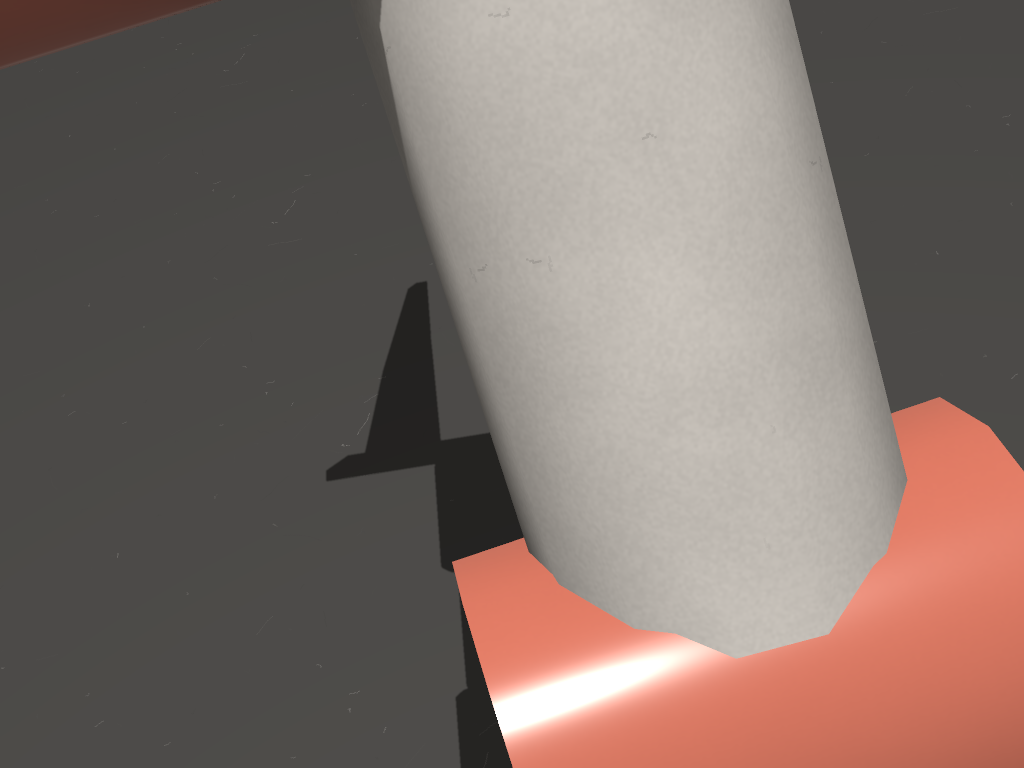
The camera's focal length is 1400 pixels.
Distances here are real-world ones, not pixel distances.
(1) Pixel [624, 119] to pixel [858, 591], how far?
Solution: 6.6 cm
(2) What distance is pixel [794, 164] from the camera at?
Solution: 16.6 cm
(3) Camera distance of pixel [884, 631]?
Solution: 17.3 cm
